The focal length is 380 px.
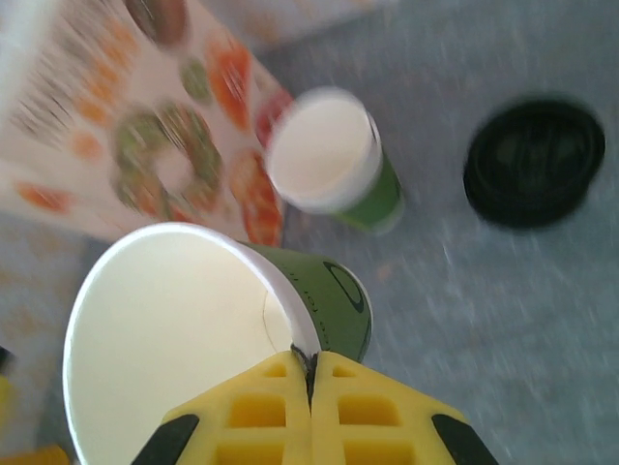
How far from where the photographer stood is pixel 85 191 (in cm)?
25.9

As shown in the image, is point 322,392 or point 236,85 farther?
point 236,85

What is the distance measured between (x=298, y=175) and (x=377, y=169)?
2.36 inches

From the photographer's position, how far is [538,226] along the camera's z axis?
11.26 inches

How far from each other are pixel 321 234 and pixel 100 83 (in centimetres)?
24.3

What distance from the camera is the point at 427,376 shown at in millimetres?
317

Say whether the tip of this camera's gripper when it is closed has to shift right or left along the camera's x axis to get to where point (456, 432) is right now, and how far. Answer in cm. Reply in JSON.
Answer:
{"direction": "right", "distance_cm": 2.2}

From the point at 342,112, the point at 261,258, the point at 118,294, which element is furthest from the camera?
the point at 342,112

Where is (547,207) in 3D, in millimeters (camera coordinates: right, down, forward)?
(169, -16, 271)

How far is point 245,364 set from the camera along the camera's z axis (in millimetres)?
164

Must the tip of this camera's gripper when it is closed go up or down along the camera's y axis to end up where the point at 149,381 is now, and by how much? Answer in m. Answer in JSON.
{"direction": "down", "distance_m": 0.021}

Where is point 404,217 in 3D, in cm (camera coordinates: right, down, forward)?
(8.9, -1.2, 37.0)

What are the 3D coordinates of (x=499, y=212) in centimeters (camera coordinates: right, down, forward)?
(14.5, -1.3, 29.3)

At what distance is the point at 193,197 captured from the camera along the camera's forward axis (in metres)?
0.33

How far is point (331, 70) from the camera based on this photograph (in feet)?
1.57

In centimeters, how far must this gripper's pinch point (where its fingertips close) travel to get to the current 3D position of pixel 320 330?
1.1

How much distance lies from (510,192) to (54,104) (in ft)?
1.07

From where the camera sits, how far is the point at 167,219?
311 mm

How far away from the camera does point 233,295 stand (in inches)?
6.12

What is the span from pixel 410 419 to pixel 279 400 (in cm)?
2.4

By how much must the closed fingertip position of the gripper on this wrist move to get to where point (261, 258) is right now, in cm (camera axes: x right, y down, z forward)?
(-1.4, -2.7, 0.9)

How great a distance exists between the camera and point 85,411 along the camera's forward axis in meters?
0.12

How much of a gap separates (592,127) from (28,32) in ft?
1.21

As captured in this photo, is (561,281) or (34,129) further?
(561,281)

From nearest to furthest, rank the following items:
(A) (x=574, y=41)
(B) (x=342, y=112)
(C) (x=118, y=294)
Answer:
(C) (x=118, y=294)
(B) (x=342, y=112)
(A) (x=574, y=41)

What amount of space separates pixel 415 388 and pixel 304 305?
264 millimetres
